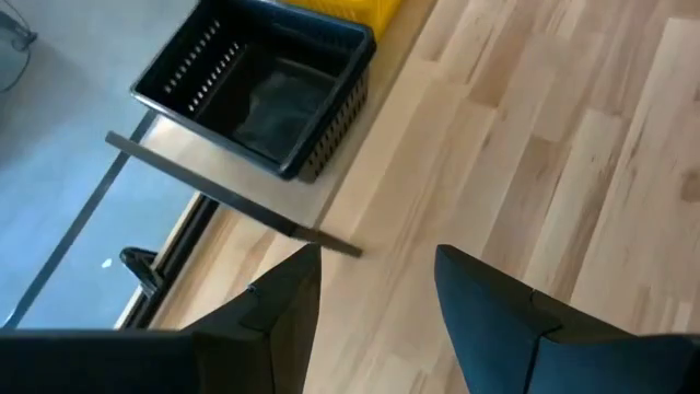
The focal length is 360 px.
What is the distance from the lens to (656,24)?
1.315 feet

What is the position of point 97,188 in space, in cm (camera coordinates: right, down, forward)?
(-119.8, -5.4, 164.9)

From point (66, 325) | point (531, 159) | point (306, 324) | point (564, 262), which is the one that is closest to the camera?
point (306, 324)

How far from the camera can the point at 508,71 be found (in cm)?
42.6

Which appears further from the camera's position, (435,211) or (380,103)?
(435,211)

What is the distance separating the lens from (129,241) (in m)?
1.507

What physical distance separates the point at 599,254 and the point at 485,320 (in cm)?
33.7

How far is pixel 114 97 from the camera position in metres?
1.826

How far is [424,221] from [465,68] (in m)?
0.205

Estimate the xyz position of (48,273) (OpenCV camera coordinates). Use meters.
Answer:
(-1.349, 0.323, 1.554)

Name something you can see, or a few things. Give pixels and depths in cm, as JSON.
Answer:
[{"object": "black basket", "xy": [263, 93], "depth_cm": 29.5}]

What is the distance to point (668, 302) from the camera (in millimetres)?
314

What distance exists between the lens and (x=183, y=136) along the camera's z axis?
0.304 m

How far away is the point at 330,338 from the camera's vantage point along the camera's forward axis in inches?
14.73

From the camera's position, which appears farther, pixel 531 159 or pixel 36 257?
pixel 36 257

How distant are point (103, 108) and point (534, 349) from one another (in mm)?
2256

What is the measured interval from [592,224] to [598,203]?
24 millimetres

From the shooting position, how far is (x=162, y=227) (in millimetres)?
1490
